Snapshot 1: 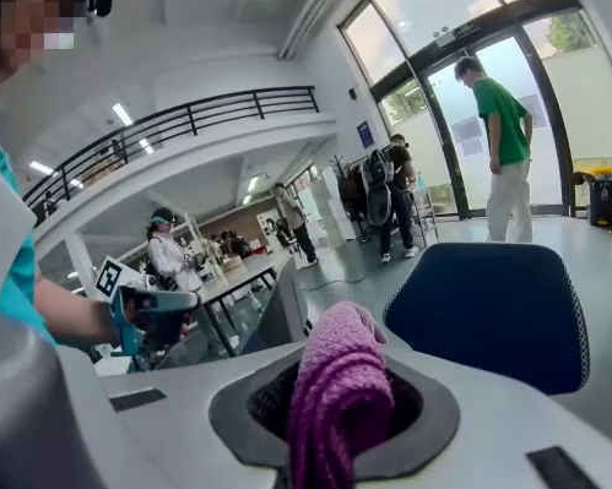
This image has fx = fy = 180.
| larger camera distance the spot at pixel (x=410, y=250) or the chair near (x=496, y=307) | the spot at pixel (x=410, y=250) |
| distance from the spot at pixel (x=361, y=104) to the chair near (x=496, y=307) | 3.67 m |
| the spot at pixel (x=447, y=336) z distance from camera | 0.30 m |
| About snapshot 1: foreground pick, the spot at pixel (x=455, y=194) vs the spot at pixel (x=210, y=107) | the spot at pixel (x=455, y=194) |
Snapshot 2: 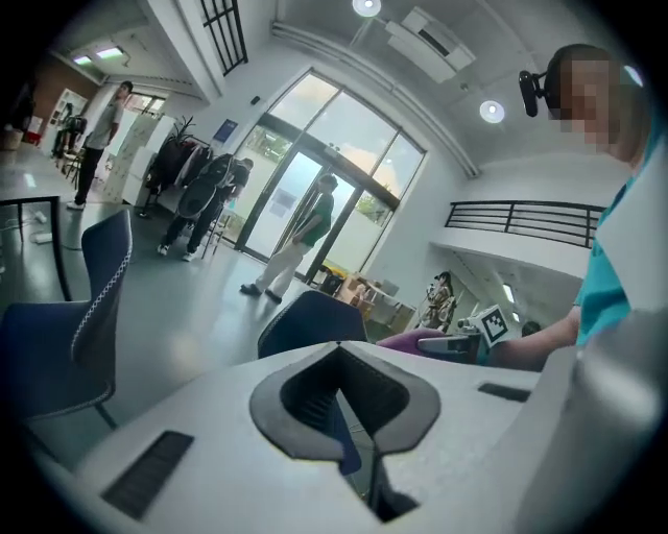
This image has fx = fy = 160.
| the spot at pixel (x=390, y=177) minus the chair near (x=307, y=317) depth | 2.74 m |
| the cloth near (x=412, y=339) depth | 0.28 m |
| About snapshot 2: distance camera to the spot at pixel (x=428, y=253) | 3.59 m |
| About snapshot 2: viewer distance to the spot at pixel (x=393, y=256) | 3.39 m |
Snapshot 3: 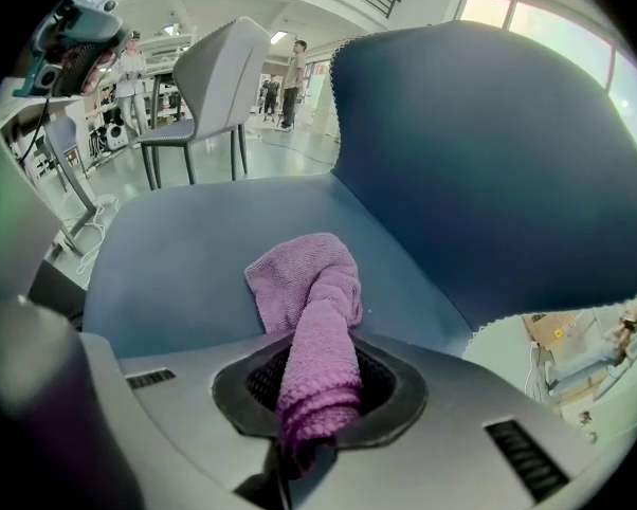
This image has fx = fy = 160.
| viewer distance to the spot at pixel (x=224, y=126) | 0.49 m |
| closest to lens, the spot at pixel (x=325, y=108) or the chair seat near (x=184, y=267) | the chair seat near (x=184, y=267) |
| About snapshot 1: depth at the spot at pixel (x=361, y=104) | 2.73 m |
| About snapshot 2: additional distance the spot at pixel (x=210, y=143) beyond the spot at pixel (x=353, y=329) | 1.32 m |
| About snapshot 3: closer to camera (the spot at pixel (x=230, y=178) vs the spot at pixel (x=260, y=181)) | the spot at pixel (x=260, y=181) |
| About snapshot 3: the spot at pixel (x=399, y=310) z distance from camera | 0.14 m |
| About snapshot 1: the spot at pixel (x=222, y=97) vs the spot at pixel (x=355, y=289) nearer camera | the spot at pixel (x=355, y=289) |
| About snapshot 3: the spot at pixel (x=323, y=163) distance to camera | 1.61 m |
